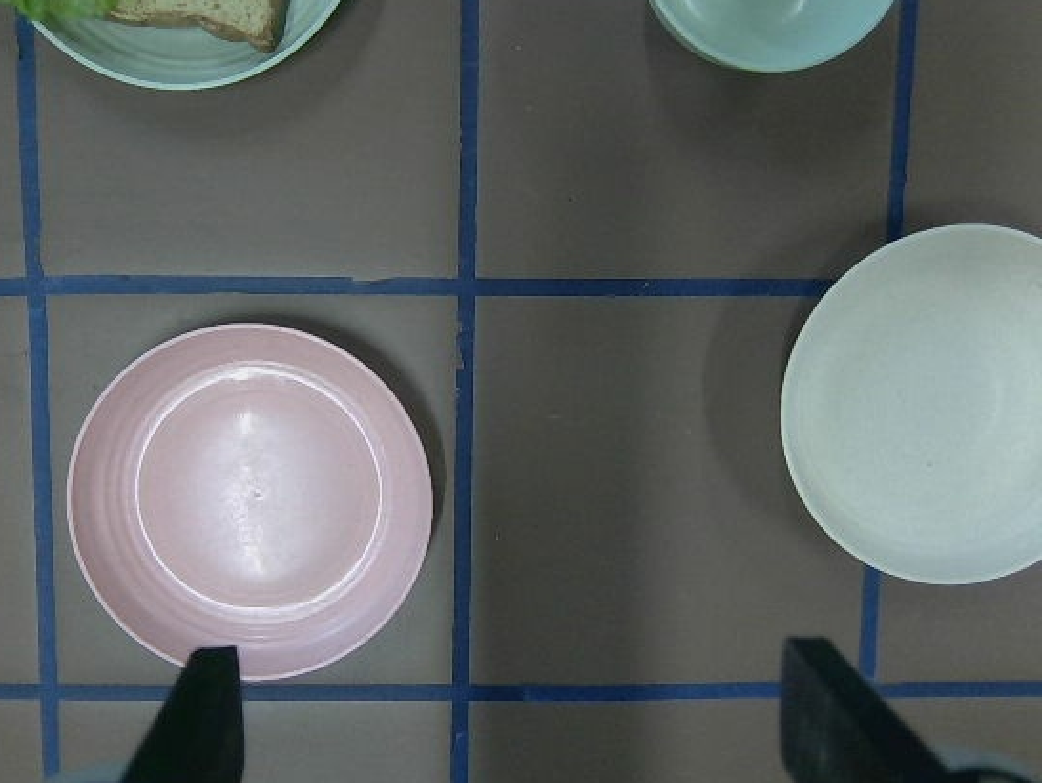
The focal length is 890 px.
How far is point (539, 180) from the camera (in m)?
0.499
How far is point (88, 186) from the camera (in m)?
0.496
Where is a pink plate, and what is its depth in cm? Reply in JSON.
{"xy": [250, 499], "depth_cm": 52.1}
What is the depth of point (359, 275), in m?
0.506
